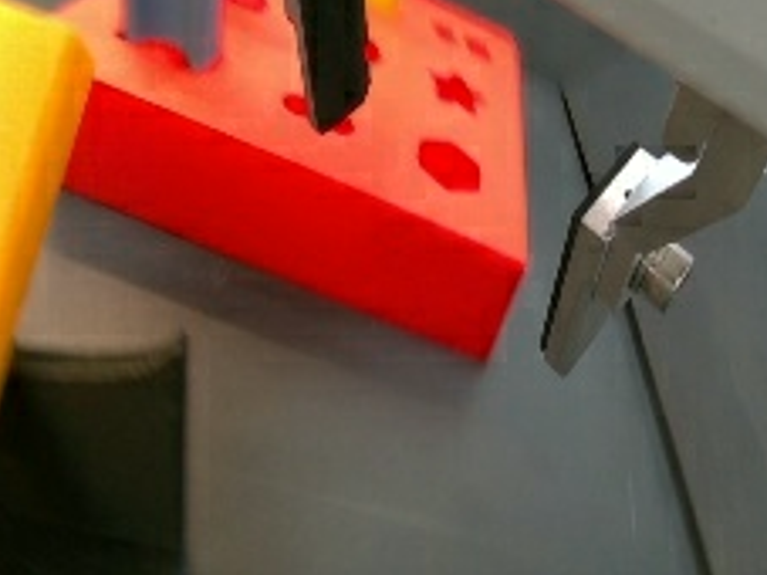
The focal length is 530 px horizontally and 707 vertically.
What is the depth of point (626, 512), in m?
0.24
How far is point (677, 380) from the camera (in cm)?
28.1
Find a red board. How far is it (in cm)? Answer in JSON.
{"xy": [413, 214], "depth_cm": 23.0}
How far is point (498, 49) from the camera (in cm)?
38.6
